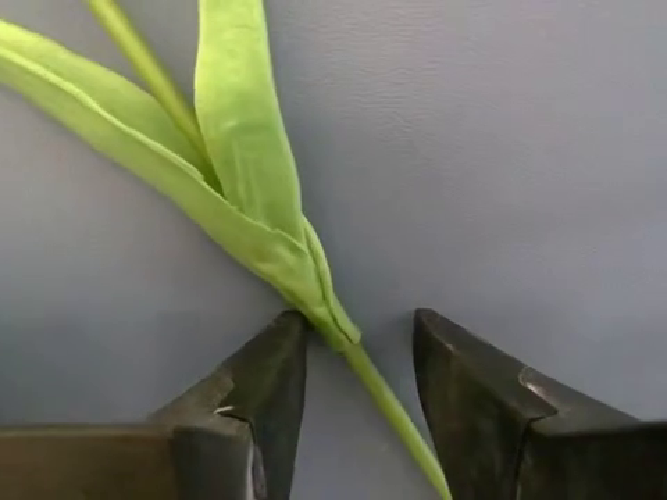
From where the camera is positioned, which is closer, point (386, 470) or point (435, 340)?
point (435, 340)

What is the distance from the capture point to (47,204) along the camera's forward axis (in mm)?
90

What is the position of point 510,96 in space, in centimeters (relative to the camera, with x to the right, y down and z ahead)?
(3.5, -3.1, 9.2)

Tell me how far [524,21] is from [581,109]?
0.021m

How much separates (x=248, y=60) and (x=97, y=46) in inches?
1.12

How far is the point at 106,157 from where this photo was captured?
0.289 feet

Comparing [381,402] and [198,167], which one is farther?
[381,402]

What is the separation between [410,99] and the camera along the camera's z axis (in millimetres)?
90

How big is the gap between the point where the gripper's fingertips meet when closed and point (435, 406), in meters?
0.027

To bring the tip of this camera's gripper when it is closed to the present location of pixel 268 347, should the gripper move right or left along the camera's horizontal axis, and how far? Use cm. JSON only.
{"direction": "left", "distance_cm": 1.8}

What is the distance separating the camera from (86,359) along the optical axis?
0.101 m

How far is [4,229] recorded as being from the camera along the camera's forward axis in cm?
9.0

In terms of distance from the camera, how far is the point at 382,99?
8.9 centimetres

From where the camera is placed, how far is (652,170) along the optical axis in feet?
0.325

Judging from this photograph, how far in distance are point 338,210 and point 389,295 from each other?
0.076 feet

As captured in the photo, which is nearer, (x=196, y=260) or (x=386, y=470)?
(x=196, y=260)

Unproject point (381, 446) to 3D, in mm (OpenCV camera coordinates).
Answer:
(12, 51, 115)

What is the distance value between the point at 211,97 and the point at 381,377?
73 mm

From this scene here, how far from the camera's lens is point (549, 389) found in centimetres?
6.8

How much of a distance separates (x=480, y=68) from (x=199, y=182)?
2.34 inches

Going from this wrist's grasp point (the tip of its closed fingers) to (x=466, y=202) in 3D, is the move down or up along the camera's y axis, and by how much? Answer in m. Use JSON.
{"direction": "up", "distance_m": 0.030}

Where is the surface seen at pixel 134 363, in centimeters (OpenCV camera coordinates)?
(-4.6, 2.6, 10.2)

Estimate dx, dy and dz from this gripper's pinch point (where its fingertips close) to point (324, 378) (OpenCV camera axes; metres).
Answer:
(-0.008, 0.011, -0.002)

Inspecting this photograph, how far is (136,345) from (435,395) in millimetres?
67

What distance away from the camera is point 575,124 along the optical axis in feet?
0.310
